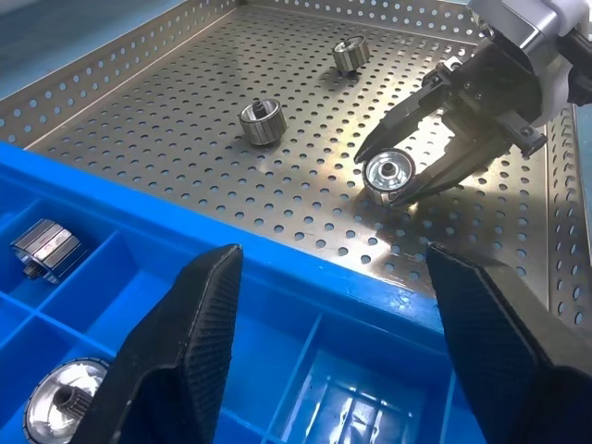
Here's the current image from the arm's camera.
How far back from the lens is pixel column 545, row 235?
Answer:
23.4 cm.
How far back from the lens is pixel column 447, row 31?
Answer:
43.1 cm.
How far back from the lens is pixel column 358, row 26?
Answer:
46.1 cm.
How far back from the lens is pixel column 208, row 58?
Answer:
41.1 cm.
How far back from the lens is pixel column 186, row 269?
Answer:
8.4 cm.
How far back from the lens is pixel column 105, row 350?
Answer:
14.4 cm.
